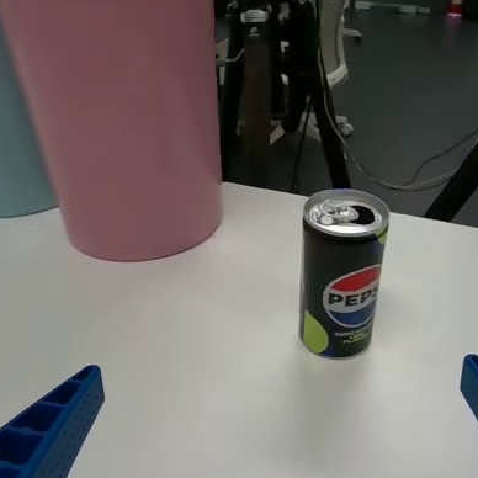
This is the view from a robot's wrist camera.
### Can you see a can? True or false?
true

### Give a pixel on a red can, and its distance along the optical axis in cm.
red can not found

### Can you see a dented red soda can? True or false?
false

